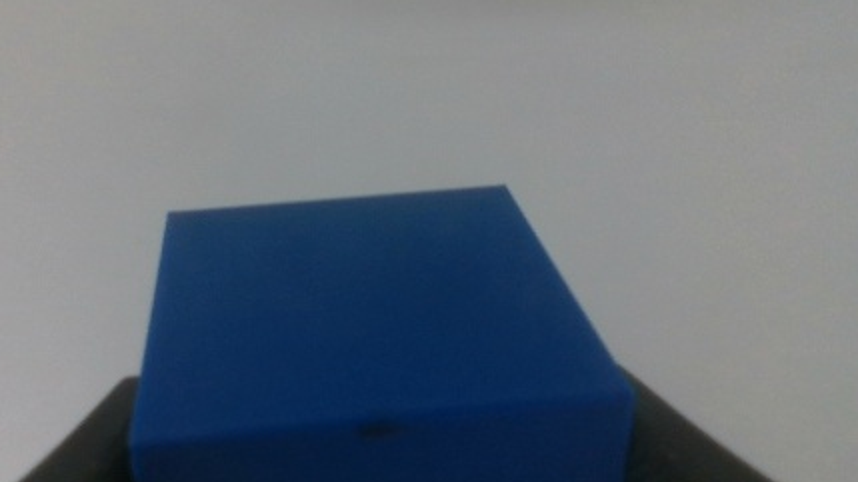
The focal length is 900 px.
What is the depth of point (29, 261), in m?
0.21
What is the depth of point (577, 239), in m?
0.22
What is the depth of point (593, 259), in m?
0.22
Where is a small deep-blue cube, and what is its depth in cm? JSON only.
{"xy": [381, 427], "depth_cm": 8.9}
